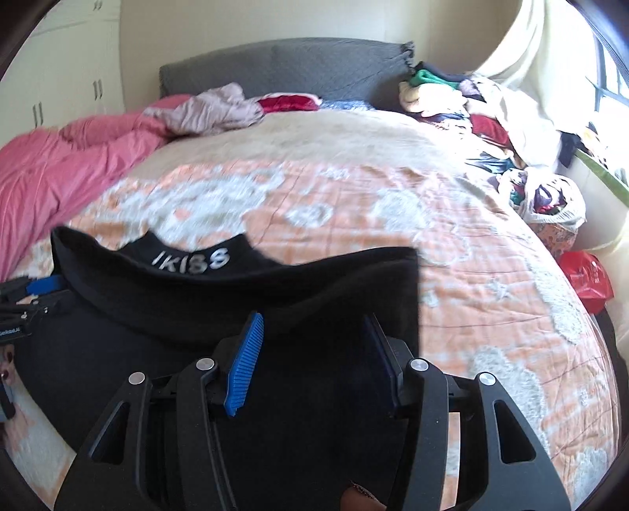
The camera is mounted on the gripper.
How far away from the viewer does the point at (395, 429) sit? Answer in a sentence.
I'd estimate 11.4 cm.

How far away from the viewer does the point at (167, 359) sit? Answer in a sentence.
I'd estimate 15.1 cm.

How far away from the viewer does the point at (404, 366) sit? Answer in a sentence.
I'd estimate 7.5 cm.

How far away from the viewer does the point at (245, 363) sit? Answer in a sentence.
I'd estimate 8.6 cm.

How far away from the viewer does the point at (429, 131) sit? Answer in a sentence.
I'd estimate 93.7 cm.

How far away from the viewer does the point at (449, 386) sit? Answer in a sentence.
I'd estimate 6.5 cm.

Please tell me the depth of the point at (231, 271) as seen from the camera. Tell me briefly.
22.4 cm from the camera.

